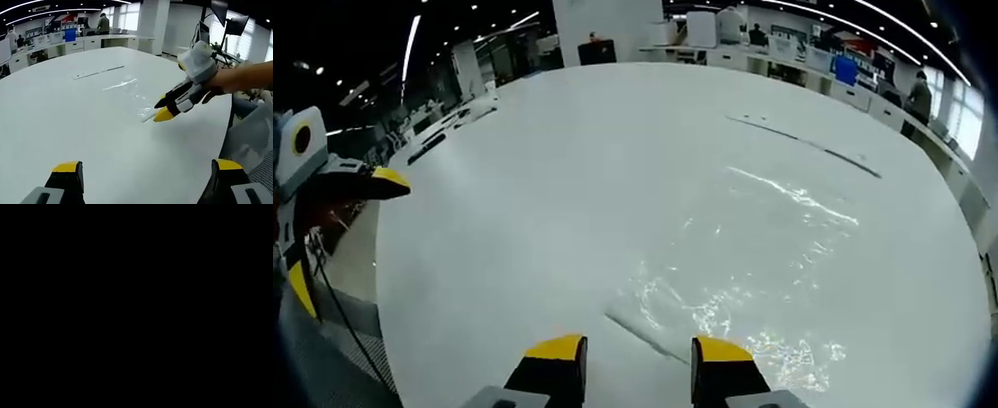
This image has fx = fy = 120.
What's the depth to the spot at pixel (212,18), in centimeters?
298.4 cm
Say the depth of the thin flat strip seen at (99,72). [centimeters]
56.9 cm
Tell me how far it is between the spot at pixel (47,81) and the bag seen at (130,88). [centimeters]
40.5 cm
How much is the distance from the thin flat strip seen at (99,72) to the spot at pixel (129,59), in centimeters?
31.6 cm
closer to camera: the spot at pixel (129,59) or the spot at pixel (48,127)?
the spot at pixel (48,127)
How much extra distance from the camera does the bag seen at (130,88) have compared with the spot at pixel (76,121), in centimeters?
17.0 cm
